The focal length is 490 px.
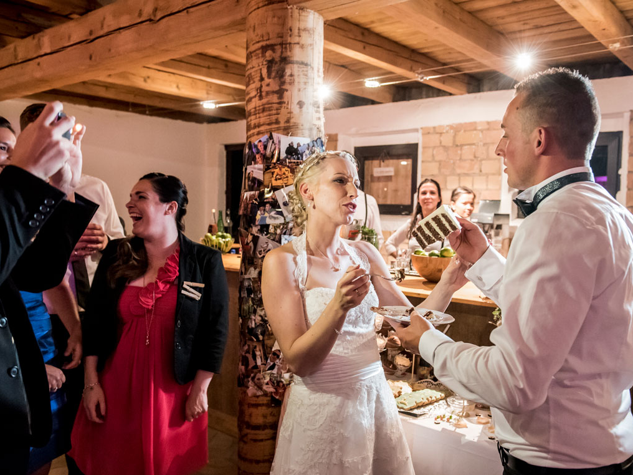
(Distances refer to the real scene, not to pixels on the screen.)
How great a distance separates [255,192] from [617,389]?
1.75 m

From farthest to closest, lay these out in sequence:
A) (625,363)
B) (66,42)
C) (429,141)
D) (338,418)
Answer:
(429,141)
(66,42)
(338,418)
(625,363)

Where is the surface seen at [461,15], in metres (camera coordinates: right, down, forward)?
(1.14, -1.74, 3.89)

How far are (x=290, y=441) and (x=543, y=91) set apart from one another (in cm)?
137

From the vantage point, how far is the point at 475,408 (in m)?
2.52

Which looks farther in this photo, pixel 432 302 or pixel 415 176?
pixel 415 176

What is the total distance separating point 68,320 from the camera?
2.24 m

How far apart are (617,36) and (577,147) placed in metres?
3.40

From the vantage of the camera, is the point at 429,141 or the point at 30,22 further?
the point at 429,141

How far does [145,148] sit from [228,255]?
4212mm

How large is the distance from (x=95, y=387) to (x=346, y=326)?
3.89 ft

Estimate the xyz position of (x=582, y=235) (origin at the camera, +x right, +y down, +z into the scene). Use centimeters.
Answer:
(61, -1, 114)

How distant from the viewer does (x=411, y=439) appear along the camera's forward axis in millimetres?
2385

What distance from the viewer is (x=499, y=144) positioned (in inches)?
55.7

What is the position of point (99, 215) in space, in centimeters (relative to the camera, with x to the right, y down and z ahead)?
(-130, -13, 294)

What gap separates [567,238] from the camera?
1.13 metres

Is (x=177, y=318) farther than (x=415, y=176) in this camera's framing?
No

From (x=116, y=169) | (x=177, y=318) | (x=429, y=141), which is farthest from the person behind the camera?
(x=116, y=169)

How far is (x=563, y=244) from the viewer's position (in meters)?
1.13

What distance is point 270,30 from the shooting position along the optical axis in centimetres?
242

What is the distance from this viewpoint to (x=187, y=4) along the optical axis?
3101 mm

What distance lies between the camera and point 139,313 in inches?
85.6

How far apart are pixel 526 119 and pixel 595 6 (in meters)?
2.75
